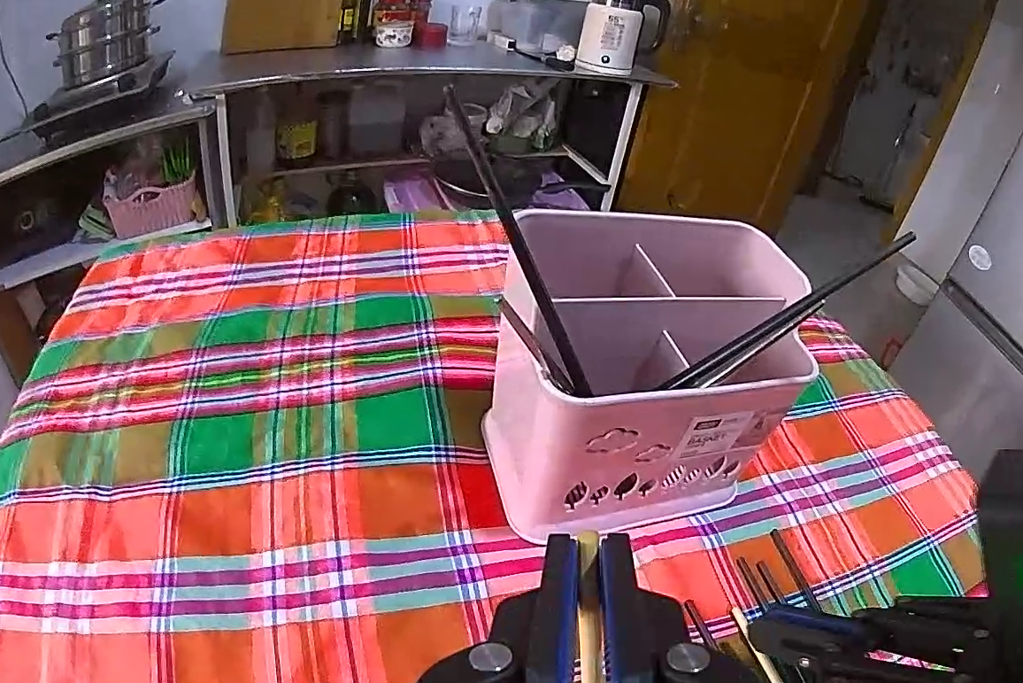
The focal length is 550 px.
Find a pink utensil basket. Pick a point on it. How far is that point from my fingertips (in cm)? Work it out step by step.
Where the fingertips would meet: pixel (591, 550), depth ≈ 13.1 cm
Pink utensil basket: pixel (643, 409), depth ≈ 22.7 cm
Ahead = object depth − fingertip depth = 22.7 − 13.1 = 9.6 cm
Right of the fingertips ≈ 2.2 cm
Down from the fingertips ≈ -3.4 cm
Straight-line distance = √(ahead² + right² + down²) = √(9.6² + 2.2² + (-3.4)²) = 10.4 cm
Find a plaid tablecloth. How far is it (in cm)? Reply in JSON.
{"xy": [243, 454], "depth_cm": 26.6}
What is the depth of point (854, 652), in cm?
19.8
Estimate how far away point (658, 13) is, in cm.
109.8
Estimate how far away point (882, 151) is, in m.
3.245
